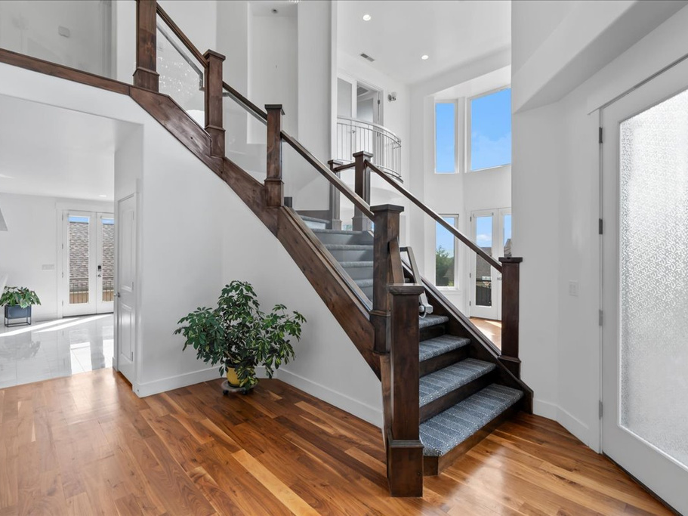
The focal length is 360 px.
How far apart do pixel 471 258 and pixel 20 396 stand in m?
7.22

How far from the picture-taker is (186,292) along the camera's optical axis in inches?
140

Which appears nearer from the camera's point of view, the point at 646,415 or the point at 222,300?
the point at 646,415

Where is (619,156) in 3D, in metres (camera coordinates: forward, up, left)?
(2.20, 0.64, -1.73)

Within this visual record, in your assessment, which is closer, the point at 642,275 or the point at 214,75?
the point at 642,275

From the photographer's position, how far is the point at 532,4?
2673mm

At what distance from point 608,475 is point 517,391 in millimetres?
887

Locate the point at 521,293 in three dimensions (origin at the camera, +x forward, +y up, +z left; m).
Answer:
(2.96, -0.30, -1.49)

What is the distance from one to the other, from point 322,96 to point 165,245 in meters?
2.86

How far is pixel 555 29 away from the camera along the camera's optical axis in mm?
2363

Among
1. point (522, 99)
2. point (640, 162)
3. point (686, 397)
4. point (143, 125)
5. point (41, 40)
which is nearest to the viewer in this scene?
point (686, 397)

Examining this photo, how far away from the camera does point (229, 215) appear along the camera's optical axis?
3.79 meters

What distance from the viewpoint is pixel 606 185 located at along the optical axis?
2290 millimetres

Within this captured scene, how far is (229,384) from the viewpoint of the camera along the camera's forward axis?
3354 mm

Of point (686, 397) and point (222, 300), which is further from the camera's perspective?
point (222, 300)

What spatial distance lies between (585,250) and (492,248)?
5015mm

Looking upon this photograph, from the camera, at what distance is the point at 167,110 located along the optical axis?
136 inches

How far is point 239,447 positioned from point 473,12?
7.06 m

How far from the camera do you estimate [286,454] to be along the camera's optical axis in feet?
7.52

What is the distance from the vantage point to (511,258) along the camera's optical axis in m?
2.97

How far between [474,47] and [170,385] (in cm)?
756

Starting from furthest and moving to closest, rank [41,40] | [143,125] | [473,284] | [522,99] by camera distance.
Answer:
[473,284] > [41,40] > [143,125] > [522,99]

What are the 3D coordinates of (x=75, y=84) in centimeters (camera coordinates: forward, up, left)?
(297, 142, 220)
